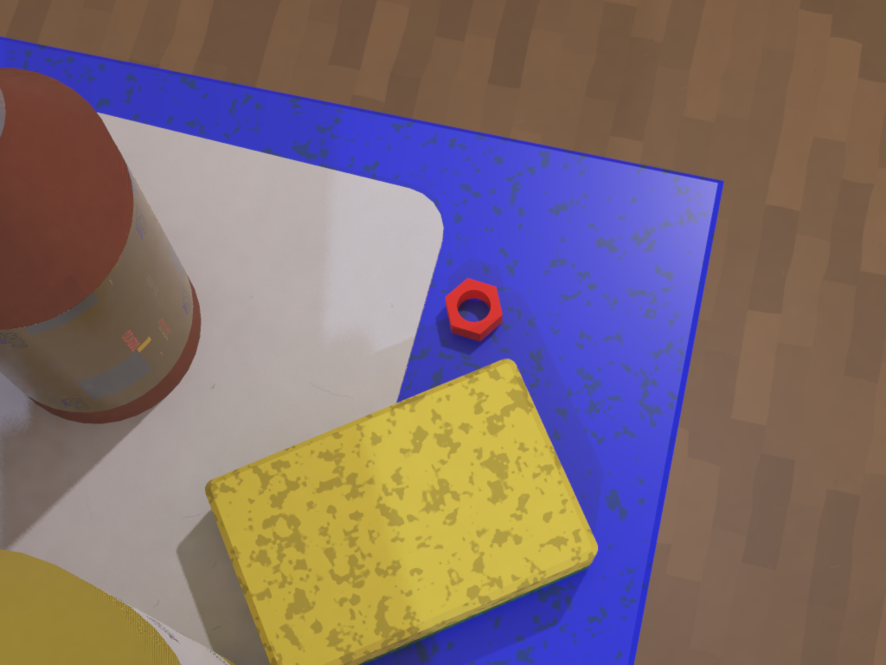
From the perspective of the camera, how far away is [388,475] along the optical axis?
440mm

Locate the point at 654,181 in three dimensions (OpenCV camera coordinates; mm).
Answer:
(68, -48, 494)

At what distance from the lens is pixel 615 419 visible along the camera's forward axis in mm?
472

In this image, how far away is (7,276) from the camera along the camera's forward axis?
354 millimetres

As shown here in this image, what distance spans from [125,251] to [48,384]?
0.205 feet

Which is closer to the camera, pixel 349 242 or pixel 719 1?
pixel 349 242

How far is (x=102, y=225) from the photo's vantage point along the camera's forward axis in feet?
1.194

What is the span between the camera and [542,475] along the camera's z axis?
439 mm

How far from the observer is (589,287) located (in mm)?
484

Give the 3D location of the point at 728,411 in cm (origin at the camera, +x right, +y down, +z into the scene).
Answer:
(22.6, 6.3, 122.1)

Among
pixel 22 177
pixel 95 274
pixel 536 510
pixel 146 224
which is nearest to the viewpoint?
pixel 22 177

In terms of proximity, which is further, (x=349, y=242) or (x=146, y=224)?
(x=349, y=242)

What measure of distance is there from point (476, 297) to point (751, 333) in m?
0.793

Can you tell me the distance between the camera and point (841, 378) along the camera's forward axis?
1.227 metres

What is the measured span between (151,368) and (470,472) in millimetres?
97

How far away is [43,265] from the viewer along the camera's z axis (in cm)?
35.6

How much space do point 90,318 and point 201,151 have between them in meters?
0.122

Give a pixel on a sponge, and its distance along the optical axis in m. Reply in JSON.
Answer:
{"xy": [401, 522], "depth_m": 0.436}
